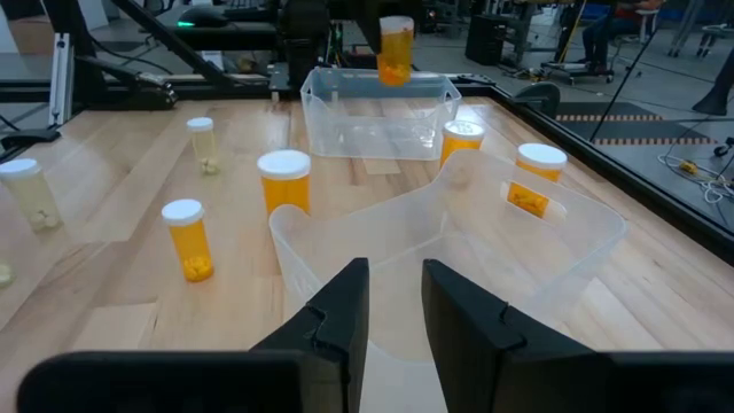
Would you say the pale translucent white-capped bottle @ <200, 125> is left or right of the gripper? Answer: Left
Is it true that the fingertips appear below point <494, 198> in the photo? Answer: Yes
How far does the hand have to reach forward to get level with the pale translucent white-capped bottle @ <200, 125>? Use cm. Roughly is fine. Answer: 32 cm
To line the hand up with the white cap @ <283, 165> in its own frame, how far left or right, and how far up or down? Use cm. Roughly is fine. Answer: 8 cm to the left / 2 cm down
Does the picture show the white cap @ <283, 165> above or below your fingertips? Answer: Above
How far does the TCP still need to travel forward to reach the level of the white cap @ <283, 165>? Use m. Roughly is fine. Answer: 0.21 m
